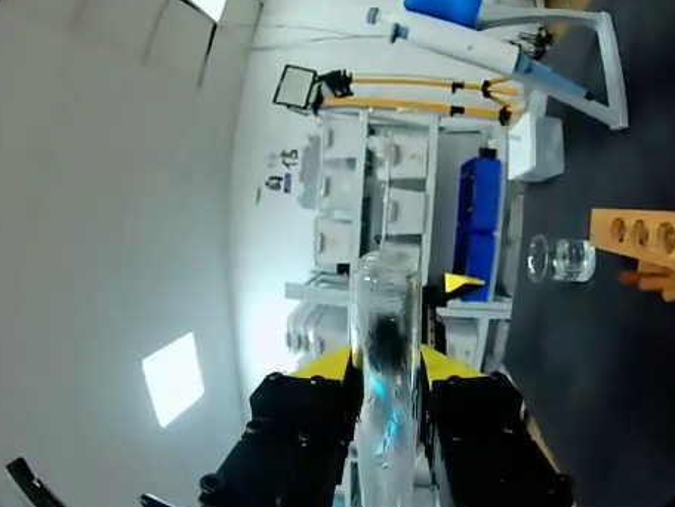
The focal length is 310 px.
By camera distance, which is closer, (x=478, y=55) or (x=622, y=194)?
(x=478, y=55)

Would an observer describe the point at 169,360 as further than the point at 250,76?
No

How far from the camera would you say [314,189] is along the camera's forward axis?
7.992 feet

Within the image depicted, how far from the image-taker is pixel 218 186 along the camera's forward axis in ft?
8.232

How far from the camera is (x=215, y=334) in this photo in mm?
2639

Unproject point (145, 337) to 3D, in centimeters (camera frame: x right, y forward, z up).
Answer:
(-134.3, 181.0, -58.2)

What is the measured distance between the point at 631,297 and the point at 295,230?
2.429 meters

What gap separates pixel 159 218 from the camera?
188.9 cm

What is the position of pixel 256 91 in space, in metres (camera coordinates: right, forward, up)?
(-0.775, 2.479, 1.424)

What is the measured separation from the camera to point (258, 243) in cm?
266.3

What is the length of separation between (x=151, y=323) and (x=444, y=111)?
7.586 ft

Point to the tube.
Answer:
(385,424)

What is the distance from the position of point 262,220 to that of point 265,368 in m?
1.415

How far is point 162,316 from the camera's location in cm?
197.7

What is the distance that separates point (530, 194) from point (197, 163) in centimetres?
229.6

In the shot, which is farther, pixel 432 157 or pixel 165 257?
pixel 165 257

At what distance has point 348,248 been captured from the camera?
1906 mm

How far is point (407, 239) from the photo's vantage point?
1.837 meters
